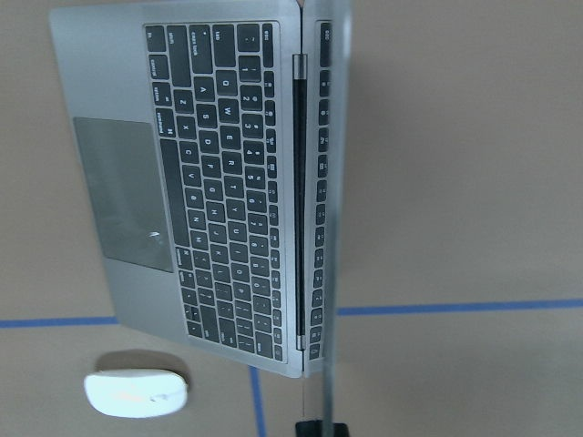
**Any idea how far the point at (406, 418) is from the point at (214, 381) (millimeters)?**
224 millimeters

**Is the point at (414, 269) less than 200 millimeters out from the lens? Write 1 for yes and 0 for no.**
0

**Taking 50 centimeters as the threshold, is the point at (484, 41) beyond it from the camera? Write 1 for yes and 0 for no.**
0

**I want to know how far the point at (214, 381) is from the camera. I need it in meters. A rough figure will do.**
0.48 meters

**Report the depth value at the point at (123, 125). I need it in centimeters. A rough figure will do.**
34 centimeters

